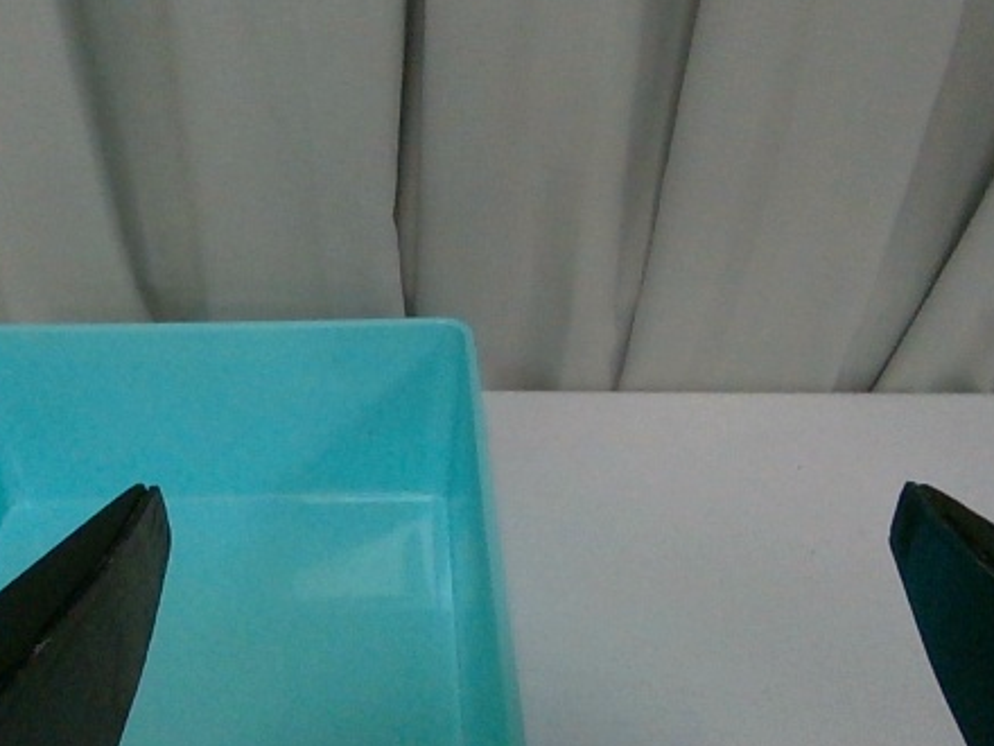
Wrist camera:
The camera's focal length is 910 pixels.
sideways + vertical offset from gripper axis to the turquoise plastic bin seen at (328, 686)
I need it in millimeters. 52 mm to the left; 247 mm down
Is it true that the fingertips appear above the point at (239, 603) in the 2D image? yes
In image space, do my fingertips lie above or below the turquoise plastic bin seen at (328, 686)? above
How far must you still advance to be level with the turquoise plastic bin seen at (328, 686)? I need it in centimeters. ~16.0 cm
